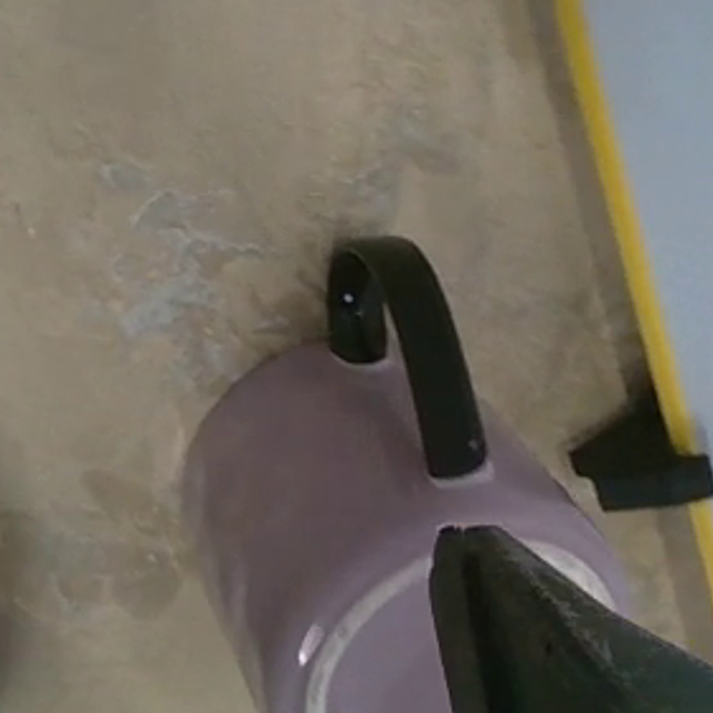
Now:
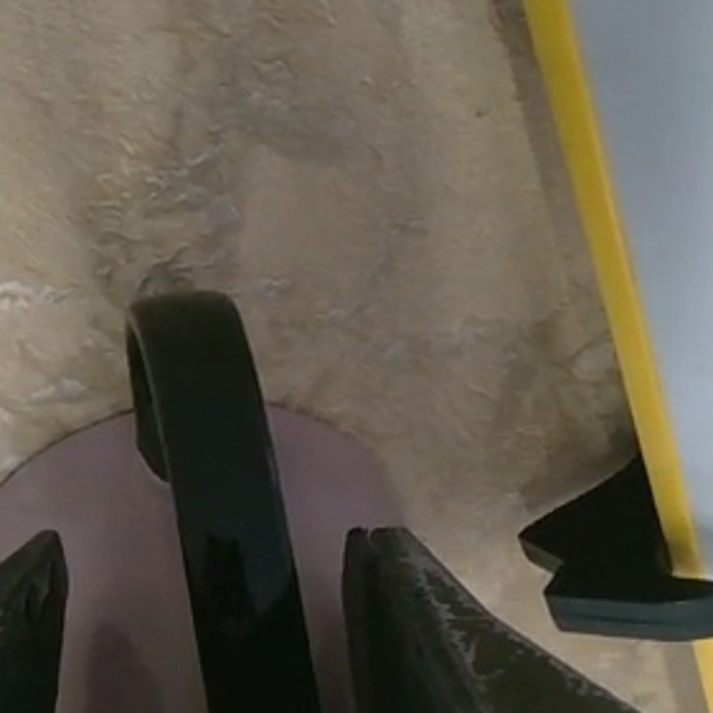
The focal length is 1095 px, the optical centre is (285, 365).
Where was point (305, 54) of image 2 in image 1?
[437, 104]
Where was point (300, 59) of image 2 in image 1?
[434, 107]
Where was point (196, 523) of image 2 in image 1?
[408, 329]
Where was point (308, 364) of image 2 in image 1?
hidden
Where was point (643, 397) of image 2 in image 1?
[650, 323]
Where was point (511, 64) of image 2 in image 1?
[556, 116]
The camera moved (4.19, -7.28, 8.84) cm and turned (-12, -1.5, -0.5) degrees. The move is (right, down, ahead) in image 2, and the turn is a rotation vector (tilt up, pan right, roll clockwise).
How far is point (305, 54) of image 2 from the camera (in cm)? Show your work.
In image 1: (437, 104)
Lens distortion: small
Without the rotation = (437, 104) rotated by (12, 1.5, 0.5) degrees = (483, -155)
Shift in y = -155 - 54 = -209 px
Pixels from centre = -155 - 365 = -520 px
Depth = (focal length · move down - pixels from centre · move ahead) / shift = (1095 · (-7.28) - (-520) · 8.84) / (-209) = (-7971.6 - (-4596.8)) / (-209) = -3374.8 / (-209) = 16.1 cm
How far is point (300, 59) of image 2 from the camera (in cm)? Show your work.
In image 1: (434, 107)
Lens distortion: small
Without the rotation = (434, 107) rotated by (12, 1.5, 0.5) degrees = (479, -152)
Shift in y = -152 - 59 = -211 px
Pixels from centre = -152 - 365 = -517 px
Depth = (focal length · move down - pixels from centre · move ahead) / shift = (1095 · (-7.28) - (-517) · 8.84) / (-211) = (-7971.6 - (-4570.28)) / (-211) = -3401.32 / (-211) = 16.1 cm
